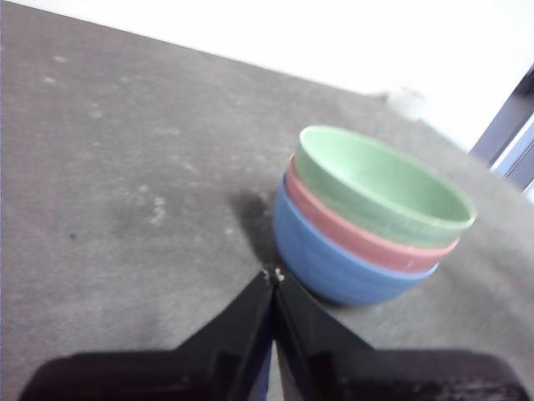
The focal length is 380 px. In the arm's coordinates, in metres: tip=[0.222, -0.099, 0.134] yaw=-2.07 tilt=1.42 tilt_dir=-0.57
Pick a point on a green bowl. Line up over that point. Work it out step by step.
Green bowl: pixel (380, 185)
Spot straight below the gripper: below the picture
Offset right in the picture ≈ 0.132 m
Offset up in the picture ≈ 0.234 m
Picture right, in the arm's axes = (cos(yaw), sin(yaw)) = (cos(-2.07), sin(-2.07)) = (-0.479, -0.878)
Picture up, in the arm's axes = (-sin(yaw), cos(yaw)) = (0.878, -0.479)
Move = offset right * picture right + offset up * picture up = 0.132 * (-0.479, -0.878) + 0.234 * (0.878, -0.479) = (0.142, -0.228) m
Target = tip + move = (0.222, -0.099) + (0.142, -0.228) = (0.364, -0.327) m
Length of the move = sqrt(0.142^2 + (-0.228)^2) = 0.269 m
Lined up before moving (within 0.02 m)? 0.269 >= 0.02, so no
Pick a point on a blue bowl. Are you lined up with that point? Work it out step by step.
Blue bowl: pixel (329, 266)
Spot straight below the gripper: below the picture
Offset right in the picture ≈ 0.072 m
Offset up in the picture ≈ 0.114 m
Picture right, in the arm's axes = (cos(yaw), sin(yaw)) = (cos(-2.07), sin(-2.07)) = (-0.479, -0.878)
Picture up, in the arm's axes = (-sin(yaw), cos(yaw)) = (0.878, -0.479)
Move = offset right * picture right + offset up * picture up = 0.072 * (-0.479, -0.878) + 0.114 * (0.878, -0.479) = (0.066, -0.118) m
Target = tip + move = (0.222, -0.099) + (0.066, -0.118) = (0.288, -0.217) m
Length of the move = sqrt(0.066^2 + (-0.118)^2) = 0.135 m
Lined up (within 0.02 m)? 0.135 >= 0.02, so no
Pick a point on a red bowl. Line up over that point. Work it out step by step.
Red bowl: pixel (358, 237)
Spot straight below the gripper: below the picture
Offset right in the picture ≈ 0.074 m
Offset up in the picture ≈ 0.103 m
Picture right, in the arm's axes = (cos(yaw), sin(yaw)) = (cos(-2.07), sin(-2.07)) = (-0.479, -0.878)
Picture up, in the arm's axes = (-sin(yaw), cos(yaw)) = (0.878, -0.479)
Move = offset right * picture right + offset up * picture up = 0.074 * (-0.479, -0.878) + 0.103 * (0.878, -0.479) = (0.055, -0.114) m
Target = tip + move = (0.222, -0.099) + (0.055, -0.114) = (0.277, -0.213) m
Length of the move = sqrt(0.055^2 + (-0.114)^2) = 0.127 m
Lined up before moving (within 0.02 m)? 0.127 >= 0.02, so no
